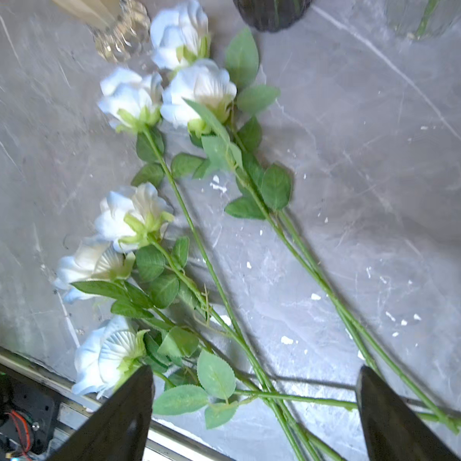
How far in the gripper's pointing direction does the pale blue-white rose at (179,26) lie beyond the fingertips?
About 298 mm
Shift needed to aim at the pale blue-white rose at (179,26), excluding any forward motion?
Left: 84 mm, up: 152 mm
